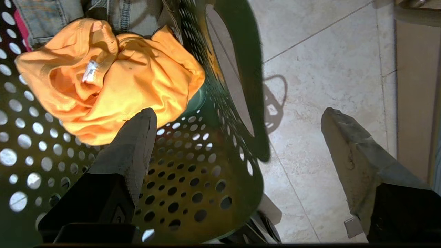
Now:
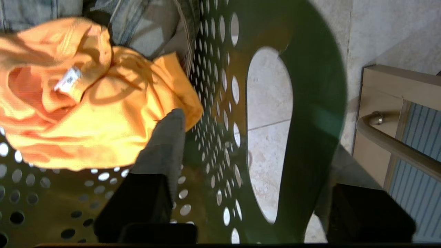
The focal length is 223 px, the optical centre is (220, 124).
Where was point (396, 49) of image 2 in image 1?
out of view
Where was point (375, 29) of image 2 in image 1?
out of view
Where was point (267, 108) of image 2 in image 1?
[291, 27]
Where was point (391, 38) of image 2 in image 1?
out of view
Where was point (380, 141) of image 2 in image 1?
[424, 18]
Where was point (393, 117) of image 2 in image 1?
out of view
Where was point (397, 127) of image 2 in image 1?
out of view
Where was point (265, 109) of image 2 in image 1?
[289, 28]
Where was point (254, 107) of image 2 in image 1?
[277, 29]
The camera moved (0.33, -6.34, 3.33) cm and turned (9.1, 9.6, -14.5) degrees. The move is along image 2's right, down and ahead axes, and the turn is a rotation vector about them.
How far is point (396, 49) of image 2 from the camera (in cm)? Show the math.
Same point in image 1: out of view, so can't triangulate
Depth ≈ 51.5 cm
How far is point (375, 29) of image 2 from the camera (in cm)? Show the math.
Same point in image 1: out of view, so can't triangulate
Depth ≈ 48.4 cm
